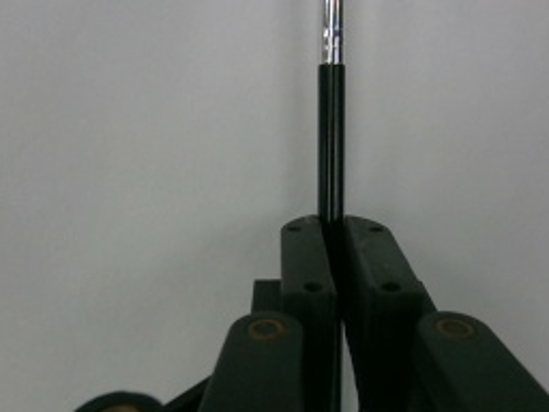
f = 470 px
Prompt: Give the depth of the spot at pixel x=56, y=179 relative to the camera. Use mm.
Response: 120 mm from the camera.

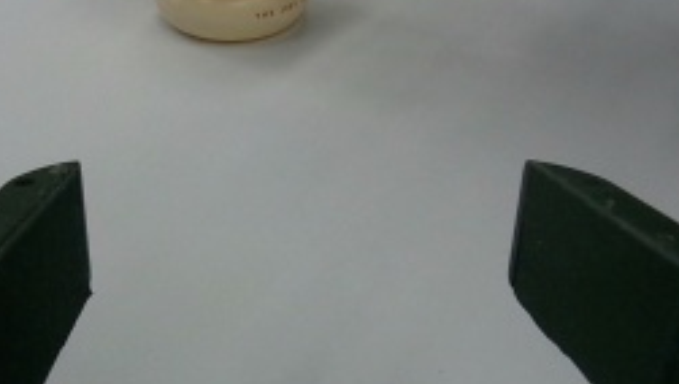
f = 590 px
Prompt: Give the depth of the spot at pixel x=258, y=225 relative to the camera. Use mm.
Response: 254 mm from the camera.

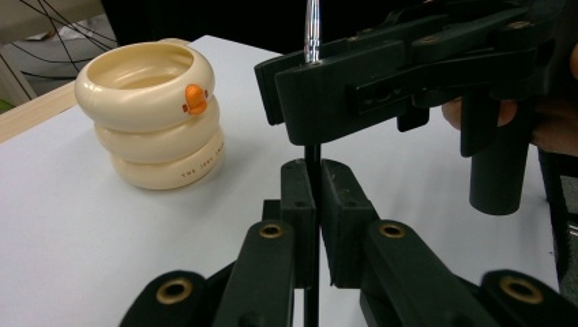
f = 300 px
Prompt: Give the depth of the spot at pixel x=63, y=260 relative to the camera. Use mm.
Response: 225 mm from the camera.

